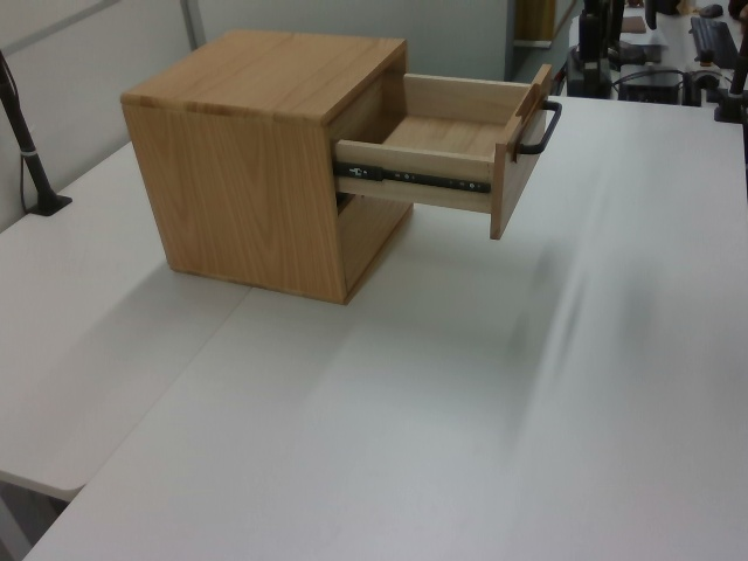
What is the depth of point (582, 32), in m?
0.954
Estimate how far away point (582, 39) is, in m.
0.958
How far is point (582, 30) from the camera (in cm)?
95.3
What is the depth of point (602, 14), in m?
0.978
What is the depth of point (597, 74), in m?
1.003
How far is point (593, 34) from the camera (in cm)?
95.0
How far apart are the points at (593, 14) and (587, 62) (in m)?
0.064
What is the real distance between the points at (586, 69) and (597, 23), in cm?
7.1
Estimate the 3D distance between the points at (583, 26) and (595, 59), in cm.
4.7
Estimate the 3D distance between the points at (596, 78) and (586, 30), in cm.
8.0
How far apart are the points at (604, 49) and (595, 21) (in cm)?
14.0
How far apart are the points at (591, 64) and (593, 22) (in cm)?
6.5
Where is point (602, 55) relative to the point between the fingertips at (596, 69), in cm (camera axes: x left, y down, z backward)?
-1.7, -2.9, -2.7
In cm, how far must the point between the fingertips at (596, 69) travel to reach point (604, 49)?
4.5
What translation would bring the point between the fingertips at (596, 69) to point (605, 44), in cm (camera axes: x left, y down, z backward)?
-1.9, -4.1, -1.5
